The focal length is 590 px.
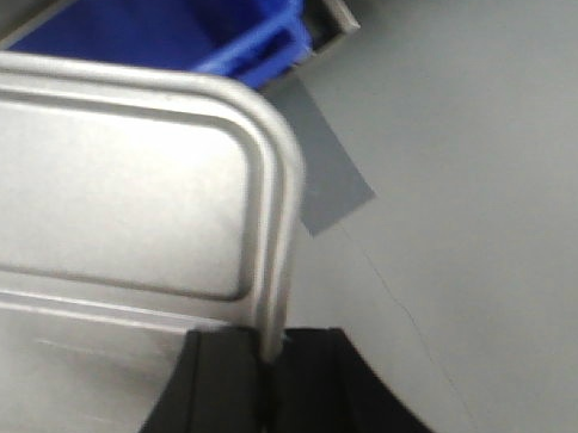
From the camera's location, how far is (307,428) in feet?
0.282

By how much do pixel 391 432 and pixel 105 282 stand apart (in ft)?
0.235

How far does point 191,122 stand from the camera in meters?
0.116

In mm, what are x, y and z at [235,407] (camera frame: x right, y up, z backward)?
(-8, -28, -85)

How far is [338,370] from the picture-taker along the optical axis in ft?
0.317

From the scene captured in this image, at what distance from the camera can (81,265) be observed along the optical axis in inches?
4.89

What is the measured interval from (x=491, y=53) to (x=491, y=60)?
0.012 metres

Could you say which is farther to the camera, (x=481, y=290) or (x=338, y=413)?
(x=481, y=290)

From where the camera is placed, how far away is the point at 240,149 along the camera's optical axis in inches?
4.60

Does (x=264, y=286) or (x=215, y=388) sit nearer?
(x=215, y=388)

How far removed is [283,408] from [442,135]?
957 millimetres

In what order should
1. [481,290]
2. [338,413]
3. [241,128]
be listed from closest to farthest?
[338,413], [241,128], [481,290]

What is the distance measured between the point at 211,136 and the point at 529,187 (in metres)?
0.981

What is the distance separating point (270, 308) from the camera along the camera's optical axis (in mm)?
116

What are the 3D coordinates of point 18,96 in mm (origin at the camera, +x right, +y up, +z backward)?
(-54, 24, -116)

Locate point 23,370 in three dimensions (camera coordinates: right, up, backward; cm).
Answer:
(-6.1, -3.5, -13.3)

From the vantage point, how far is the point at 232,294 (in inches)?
4.84

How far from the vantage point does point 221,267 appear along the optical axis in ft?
0.402

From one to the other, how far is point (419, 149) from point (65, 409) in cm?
91.8

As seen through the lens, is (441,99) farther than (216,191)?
Yes

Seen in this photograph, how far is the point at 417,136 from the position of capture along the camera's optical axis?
1.001 m

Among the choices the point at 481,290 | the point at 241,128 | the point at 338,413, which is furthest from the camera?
the point at 481,290

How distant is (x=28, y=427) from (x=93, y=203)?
0.197ft
